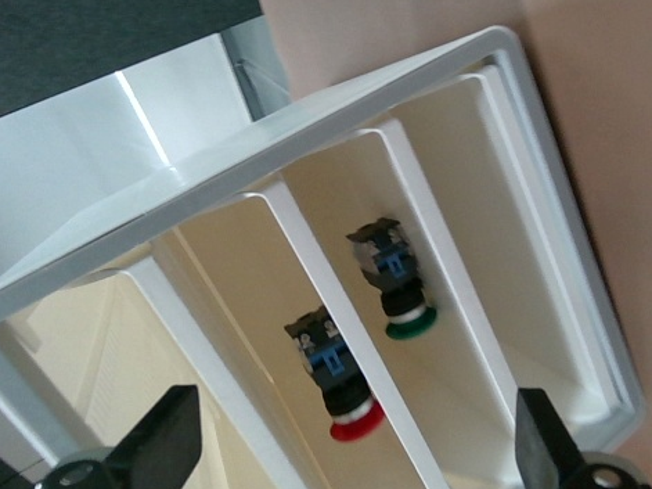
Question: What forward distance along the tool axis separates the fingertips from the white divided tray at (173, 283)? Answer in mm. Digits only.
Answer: 76

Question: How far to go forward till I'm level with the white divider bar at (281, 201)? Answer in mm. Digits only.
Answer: 93

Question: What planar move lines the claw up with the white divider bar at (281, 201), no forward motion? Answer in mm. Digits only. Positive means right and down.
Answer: [-42, -60]

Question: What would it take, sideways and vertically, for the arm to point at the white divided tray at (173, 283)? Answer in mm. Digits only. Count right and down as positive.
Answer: [-87, -25]

